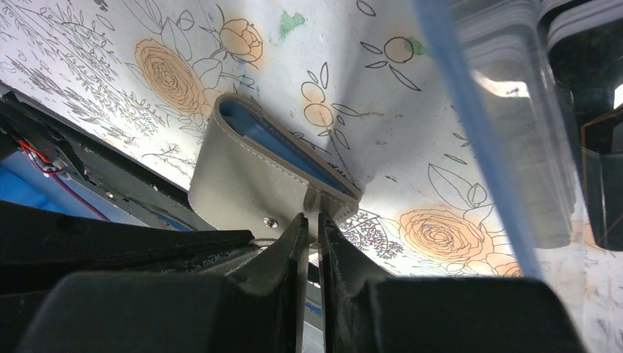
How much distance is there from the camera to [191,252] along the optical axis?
0.434ft

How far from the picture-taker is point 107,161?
0.279 metres

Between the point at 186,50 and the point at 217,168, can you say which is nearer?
the point at 186,50

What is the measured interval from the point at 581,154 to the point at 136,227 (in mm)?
147

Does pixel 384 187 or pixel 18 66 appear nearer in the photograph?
pixel 384 187

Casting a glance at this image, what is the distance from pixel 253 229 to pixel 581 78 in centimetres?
15.1

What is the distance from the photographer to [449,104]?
0.313 feet

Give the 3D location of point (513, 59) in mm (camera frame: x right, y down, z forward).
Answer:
(50, -30, 79)

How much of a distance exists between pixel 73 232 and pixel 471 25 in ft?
0.431

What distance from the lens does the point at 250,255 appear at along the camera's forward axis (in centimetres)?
15.3

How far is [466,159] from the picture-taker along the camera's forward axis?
0.351 ft

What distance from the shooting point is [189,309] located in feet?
0.106

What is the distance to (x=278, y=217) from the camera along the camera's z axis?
0.526 ft

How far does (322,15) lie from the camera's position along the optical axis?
94 millimetres

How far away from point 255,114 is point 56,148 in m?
0.288

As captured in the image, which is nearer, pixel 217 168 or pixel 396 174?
pixel 396 174

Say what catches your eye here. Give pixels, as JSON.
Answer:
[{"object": "clear plastic box", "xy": [514, 110]}]

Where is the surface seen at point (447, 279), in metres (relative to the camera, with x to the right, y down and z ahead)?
(0.014, 0.011, 0.034)
